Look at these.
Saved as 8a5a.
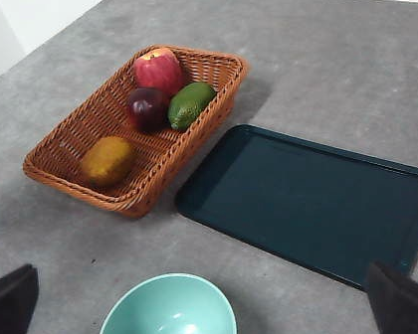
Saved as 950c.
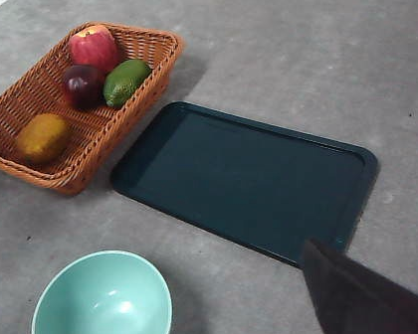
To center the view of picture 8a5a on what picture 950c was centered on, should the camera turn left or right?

right

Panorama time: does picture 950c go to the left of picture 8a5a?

no

